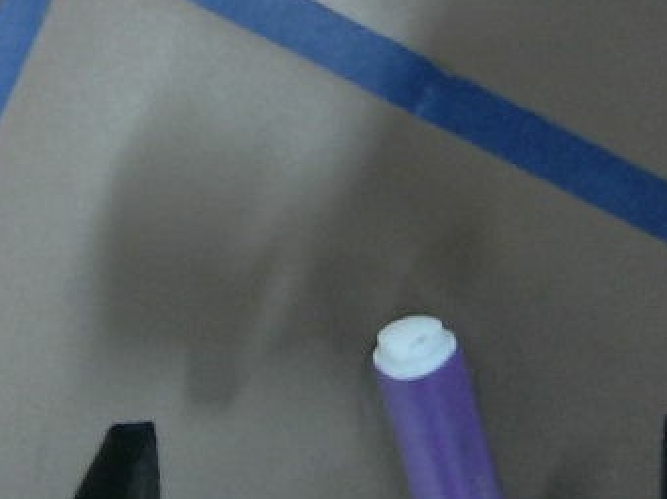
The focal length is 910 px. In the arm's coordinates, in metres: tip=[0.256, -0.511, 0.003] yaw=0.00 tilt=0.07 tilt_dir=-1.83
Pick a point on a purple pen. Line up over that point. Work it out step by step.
Purple pen: pixel (419, 363)
Spot straight below the gripper: (404, 434)
Gap right in the image ~ 0.003 m
Gap up in the image ~ 0.015 m
Image right, in the arm's axes = (cos(yaw), sin(yaw)) = (cos(0.00), sin(0.00)) = (1.000, 0.000)
Image up, in the arm's axes = (-sin(yaw), cos(yaw)) = (0.000, 1.000)
Move = gap right * image right + gap up * image up = 0.003 * (1.000, 0.000) + 0.015 * (0.000, 1.000) = (0.003, 0.015) m
Goal = tip + move = (0.256, -0.511) + (0.003, 0.015) = (0.259, -0.496) m
Length of the move = sqrt(0.003**2 + 0.015**2) = 0.015 m
Lined up to begin with (within 0.02 m)? 0.015 < 0.02, so yes
